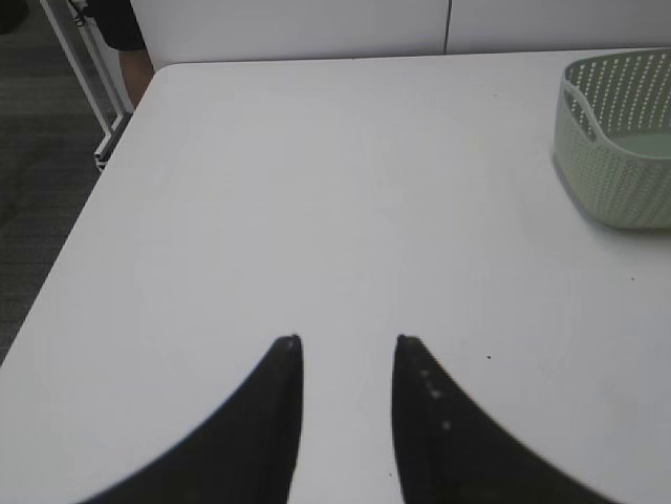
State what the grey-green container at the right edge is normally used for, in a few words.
storing or carrying items
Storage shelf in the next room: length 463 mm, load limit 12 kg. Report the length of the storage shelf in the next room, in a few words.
463 mm
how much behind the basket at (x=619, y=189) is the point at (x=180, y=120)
8.1 inches
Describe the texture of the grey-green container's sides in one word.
Perforated
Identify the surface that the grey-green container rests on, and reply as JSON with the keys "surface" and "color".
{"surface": "table", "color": "white"}
